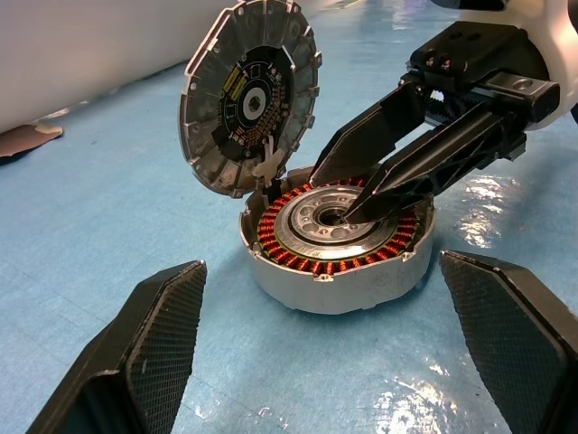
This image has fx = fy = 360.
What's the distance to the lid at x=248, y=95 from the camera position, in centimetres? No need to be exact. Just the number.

17

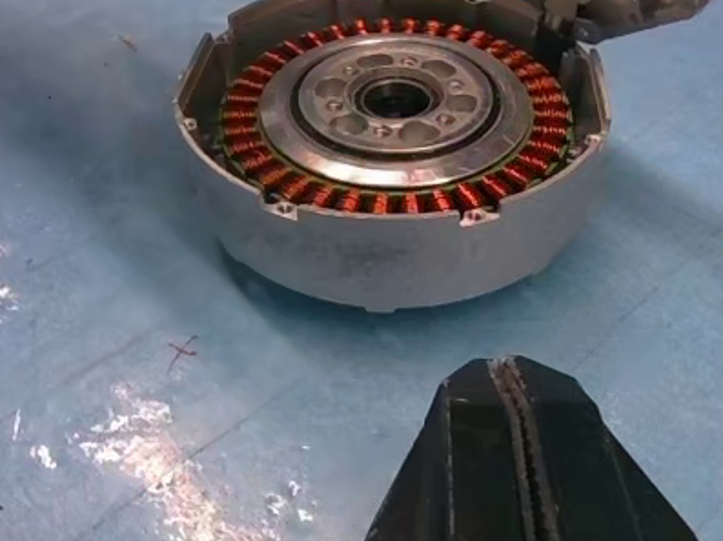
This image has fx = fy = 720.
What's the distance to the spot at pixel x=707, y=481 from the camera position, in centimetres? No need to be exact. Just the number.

13

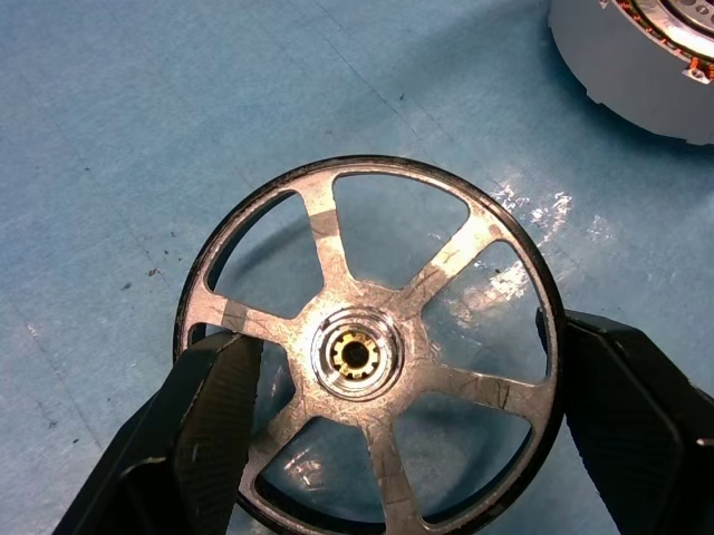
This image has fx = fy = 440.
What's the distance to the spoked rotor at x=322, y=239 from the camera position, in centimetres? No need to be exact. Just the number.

9

